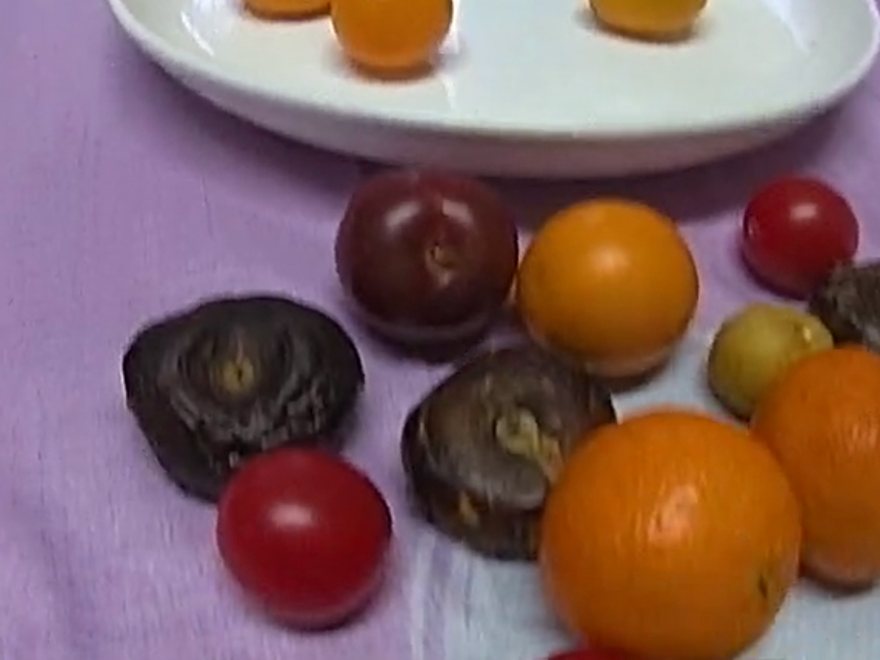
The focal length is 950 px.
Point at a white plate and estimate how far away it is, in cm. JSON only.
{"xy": [533, 88], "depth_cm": 26.7}
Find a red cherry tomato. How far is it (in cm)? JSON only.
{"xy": [302, 525], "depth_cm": 15.7}
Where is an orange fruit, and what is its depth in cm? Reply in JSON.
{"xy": [670, 539], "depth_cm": 14.1}
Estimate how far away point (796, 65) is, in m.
0.277
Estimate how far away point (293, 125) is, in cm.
22.3
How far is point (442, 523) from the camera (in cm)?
17.9
